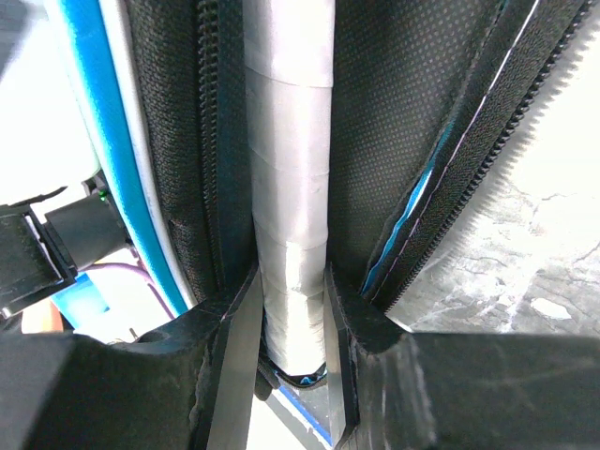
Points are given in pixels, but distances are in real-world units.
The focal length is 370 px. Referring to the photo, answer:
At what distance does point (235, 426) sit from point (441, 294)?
2.82 inches

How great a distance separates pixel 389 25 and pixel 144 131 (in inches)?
2.41

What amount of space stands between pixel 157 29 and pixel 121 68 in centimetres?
1.2

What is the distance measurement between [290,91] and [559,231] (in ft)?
0.233

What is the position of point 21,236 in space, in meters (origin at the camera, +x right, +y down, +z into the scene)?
(-0.238, 0.011, 0.302)

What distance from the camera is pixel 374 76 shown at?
9.3 centimetres

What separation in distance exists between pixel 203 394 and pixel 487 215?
7.8 centimetres

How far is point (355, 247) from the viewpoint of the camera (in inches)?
4.97

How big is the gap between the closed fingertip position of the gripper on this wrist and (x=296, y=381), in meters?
0.069

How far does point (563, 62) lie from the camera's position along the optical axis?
2.69 inches

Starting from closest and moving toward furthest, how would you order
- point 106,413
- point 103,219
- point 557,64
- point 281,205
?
1. point 106,413
2. point 557,64
3. point 281,205
4. point 103,219

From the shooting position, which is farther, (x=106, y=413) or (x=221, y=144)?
(x=221, y=144)

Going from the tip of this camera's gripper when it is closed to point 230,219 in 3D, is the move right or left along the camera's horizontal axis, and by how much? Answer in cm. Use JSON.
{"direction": "left", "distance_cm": 1.9}

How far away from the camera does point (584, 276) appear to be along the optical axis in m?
0.083

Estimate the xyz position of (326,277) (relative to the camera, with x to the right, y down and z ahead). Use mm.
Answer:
(7, 19, 130)

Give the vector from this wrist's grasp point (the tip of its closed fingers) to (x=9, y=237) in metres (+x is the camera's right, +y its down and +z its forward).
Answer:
(-0.237, -0.007, 0.147)

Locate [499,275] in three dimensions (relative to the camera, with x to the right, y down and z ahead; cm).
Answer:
(5.2, 1.4, 9.9)

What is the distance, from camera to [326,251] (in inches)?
5.42

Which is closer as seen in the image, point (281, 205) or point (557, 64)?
point (557, 64)

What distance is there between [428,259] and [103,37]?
101 millimetres

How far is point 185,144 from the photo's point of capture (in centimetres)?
8.8

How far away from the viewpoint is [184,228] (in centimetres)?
10.4

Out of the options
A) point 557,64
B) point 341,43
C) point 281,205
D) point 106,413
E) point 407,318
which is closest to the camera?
point 106,413

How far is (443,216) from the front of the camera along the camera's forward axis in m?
0.098

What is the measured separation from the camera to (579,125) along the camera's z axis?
7.1 cm

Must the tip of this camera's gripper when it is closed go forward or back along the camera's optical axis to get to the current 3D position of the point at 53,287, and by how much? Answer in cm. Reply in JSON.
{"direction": "forward", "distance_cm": 16.9}

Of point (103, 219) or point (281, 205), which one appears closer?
point (281, 205)
